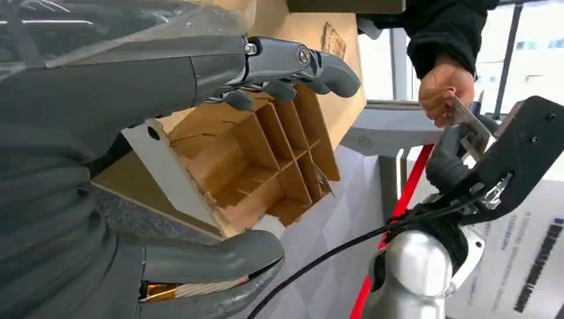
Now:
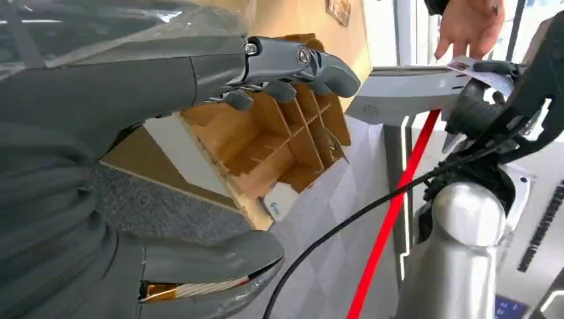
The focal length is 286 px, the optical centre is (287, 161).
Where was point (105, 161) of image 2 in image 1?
[96, 182]
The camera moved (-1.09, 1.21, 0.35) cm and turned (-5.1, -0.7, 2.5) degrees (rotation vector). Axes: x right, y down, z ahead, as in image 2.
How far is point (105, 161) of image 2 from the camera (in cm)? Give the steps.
Same point in image 1: (96, 182)
Lens distortion: small
Corrected for the turn = (96, 182) rotated by (5.1, 0.7, -2.5) degrees = (102, 165)
Disparity in y = 165 - 161 = 4 px, too small to triangulate
Estimated depth: about 89.0 cm
